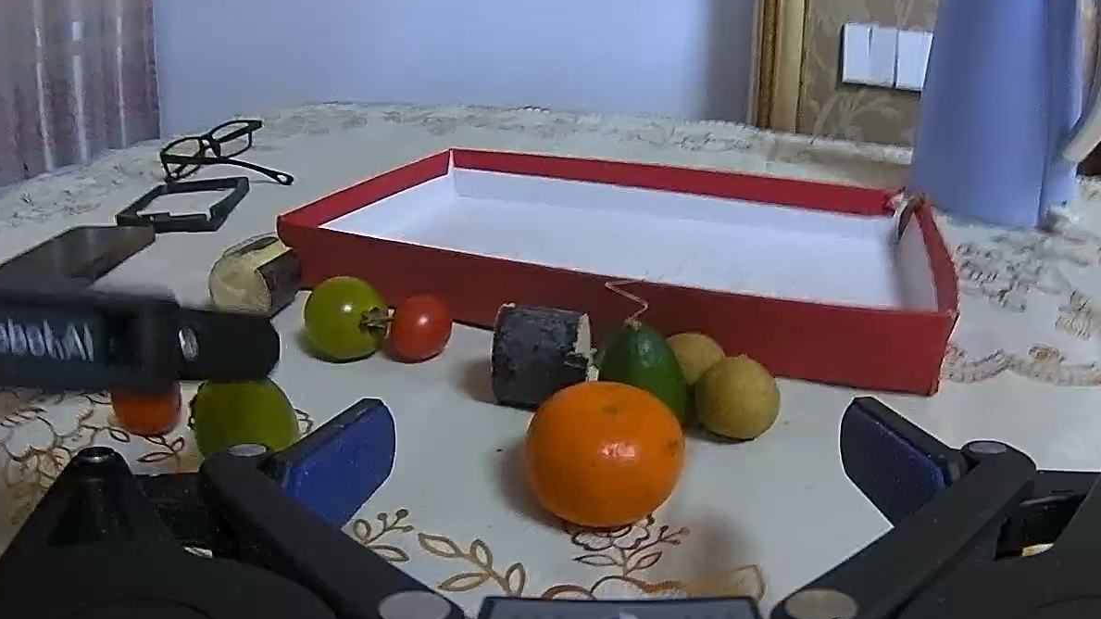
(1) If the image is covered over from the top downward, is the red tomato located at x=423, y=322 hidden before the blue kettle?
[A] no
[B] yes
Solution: [A]
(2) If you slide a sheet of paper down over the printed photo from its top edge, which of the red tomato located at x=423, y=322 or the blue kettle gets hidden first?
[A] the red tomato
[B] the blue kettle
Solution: [B]
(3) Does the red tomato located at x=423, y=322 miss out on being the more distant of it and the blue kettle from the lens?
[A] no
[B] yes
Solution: [B]
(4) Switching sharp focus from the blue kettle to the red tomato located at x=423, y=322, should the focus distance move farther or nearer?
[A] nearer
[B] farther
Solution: [A]
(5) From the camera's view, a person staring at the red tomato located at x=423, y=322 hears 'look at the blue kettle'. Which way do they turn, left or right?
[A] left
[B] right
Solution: [B]
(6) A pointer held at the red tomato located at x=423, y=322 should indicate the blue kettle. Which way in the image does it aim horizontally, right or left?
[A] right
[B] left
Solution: [A]
